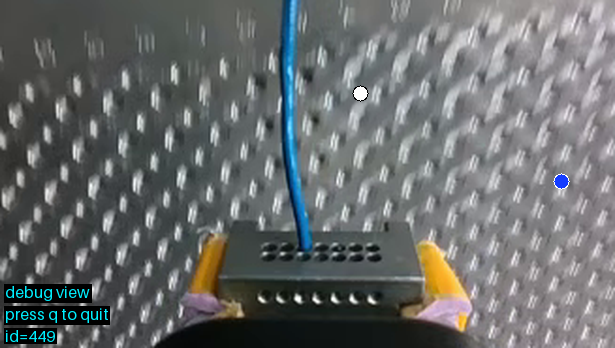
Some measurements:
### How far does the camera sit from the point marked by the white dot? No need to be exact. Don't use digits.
Twenty-three centimetres

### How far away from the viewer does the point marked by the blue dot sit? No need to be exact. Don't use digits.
Twenty-six centimetres

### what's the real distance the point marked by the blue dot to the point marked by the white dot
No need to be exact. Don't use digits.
Ten centimetres

